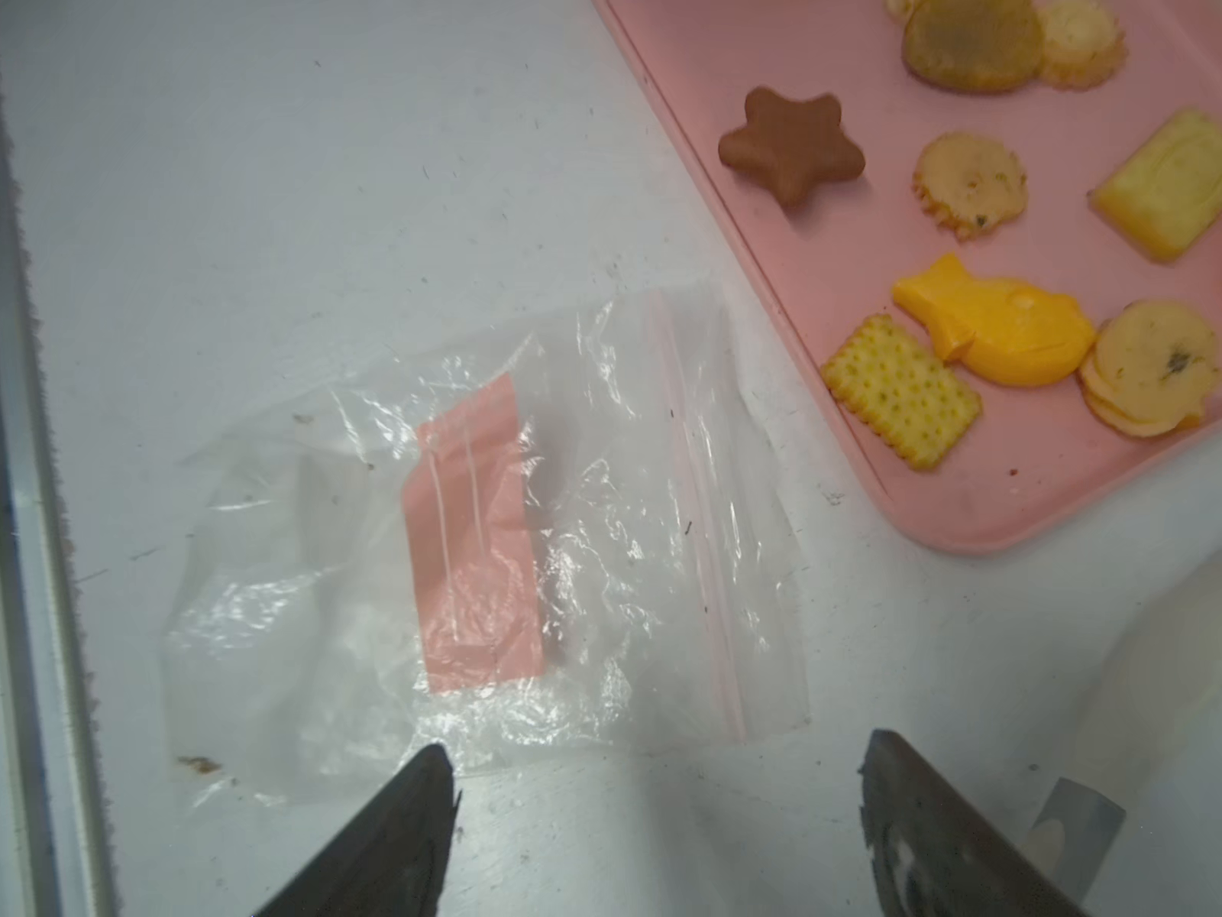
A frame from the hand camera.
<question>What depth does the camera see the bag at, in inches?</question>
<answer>6.8 inches, roughly.</answer>
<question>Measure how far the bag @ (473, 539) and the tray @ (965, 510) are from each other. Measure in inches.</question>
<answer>Looks like 6.5 inches.</answer>
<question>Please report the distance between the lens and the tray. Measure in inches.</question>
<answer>Estimated at 6.8 inches.</answer>
